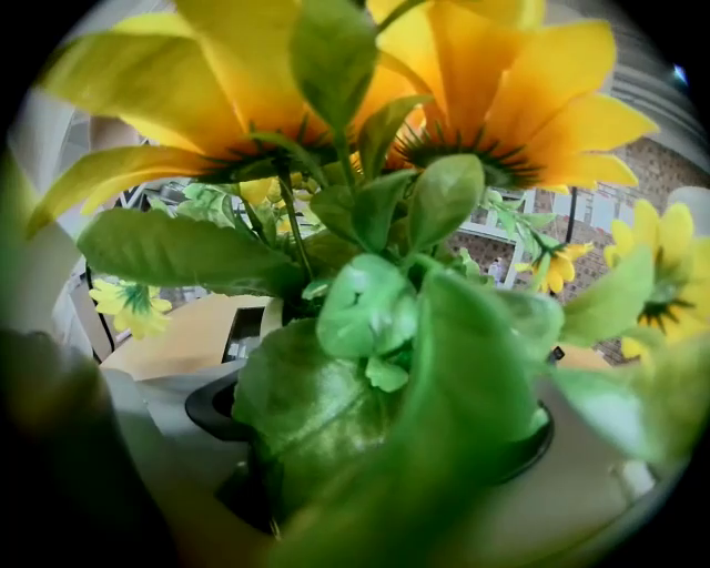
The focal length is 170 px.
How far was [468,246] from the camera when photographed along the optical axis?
152.7cm

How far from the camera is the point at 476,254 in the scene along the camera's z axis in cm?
147.8

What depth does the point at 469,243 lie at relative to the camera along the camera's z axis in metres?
1.512

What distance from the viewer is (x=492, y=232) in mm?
885

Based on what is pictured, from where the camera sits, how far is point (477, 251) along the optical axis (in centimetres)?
146.3

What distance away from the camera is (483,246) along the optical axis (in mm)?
1416
